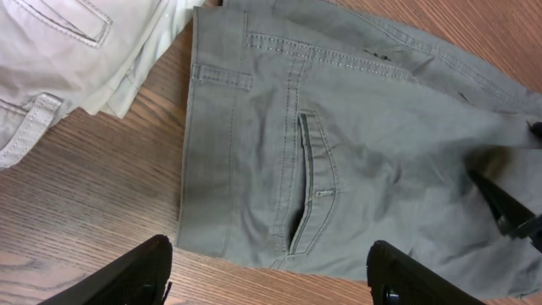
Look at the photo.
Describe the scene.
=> A grey garment with visible stitching and a pocket is spread out on a brown wooden surface. Part of a white garment lies in the upper left corner. Dark gripper parts show at the bottom and right edges.
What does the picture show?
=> It shows a grey garment and part of a white one lying on a wooden surface, with black gripper parts at the edges.
Assess if pixel (118, 40) is at a larger distance from the camera than the slit pocket at (309, 182).
=> Nope
Estimate how far from the lens pixel (287, 253) is. A rough figure will do.
=> 240 millimetres
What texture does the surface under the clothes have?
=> wood grain
